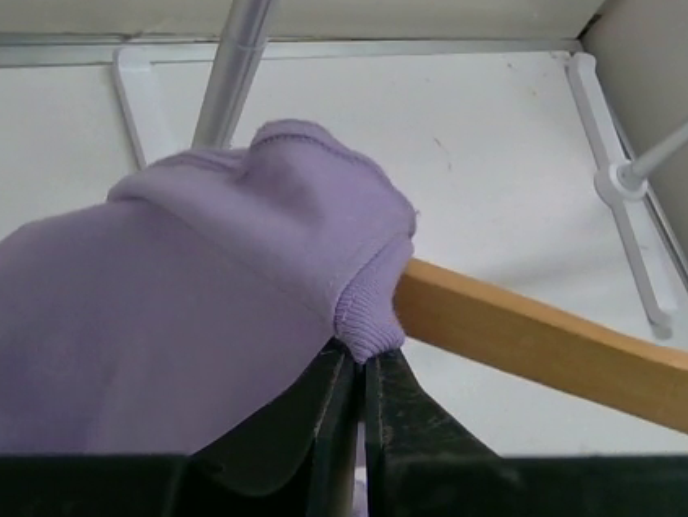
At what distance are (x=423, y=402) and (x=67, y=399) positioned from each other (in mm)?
158

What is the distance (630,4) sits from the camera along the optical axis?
0.82 m

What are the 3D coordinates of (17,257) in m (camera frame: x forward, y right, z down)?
(0.206, -0.103, 0.000)

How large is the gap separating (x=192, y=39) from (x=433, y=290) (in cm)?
56.7

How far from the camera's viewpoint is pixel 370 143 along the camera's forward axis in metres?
0.67

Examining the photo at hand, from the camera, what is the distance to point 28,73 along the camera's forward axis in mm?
576

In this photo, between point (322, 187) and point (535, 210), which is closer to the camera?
point (322, 187)

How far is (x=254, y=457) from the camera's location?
3.08 inches

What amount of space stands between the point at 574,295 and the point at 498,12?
14.42 inches

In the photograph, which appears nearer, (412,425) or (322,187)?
(412,425)

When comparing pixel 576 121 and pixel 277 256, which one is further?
pixel 576 121

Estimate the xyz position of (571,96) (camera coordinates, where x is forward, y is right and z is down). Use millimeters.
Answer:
(812, 296, -210)

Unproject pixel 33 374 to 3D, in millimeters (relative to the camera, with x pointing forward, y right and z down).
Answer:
(214, -102, 38)

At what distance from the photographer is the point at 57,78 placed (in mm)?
583

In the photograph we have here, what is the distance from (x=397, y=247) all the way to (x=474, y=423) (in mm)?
461

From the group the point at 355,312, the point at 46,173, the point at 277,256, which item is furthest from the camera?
the point at 46,173

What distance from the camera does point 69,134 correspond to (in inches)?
22.32

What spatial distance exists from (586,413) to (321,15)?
502 millimetres

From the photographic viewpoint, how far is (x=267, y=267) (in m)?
0.16

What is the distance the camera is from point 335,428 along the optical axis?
0.319 feet

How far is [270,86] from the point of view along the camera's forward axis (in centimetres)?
65.9

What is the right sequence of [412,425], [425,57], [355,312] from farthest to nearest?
[425,57] → [355,312] → [412,425]

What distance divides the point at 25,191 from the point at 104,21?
18.5 cm
